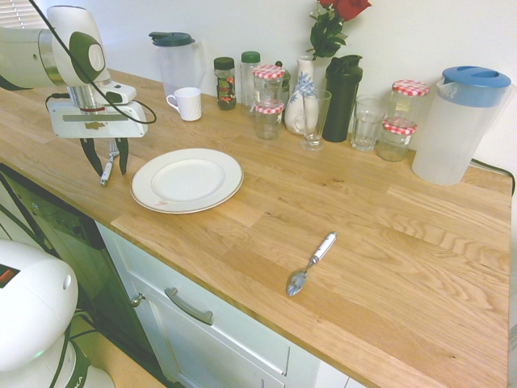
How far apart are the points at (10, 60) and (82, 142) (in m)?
0.233
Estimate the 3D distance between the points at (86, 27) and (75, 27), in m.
0.036
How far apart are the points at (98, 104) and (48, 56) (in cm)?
15.5
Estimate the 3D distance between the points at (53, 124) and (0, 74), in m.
0.180
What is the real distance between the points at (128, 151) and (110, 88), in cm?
15.2
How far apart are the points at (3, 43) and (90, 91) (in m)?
0.153
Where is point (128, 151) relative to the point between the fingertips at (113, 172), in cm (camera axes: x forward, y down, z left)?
-2.4, -4.8, -4.5
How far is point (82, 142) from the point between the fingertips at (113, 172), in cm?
9.5
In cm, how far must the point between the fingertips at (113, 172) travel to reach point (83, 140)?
9.8
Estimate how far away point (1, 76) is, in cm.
53.1
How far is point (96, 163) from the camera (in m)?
0.762
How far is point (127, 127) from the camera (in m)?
0.706
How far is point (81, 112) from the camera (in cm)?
69.1
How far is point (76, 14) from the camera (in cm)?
57.9
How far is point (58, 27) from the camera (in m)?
0.539
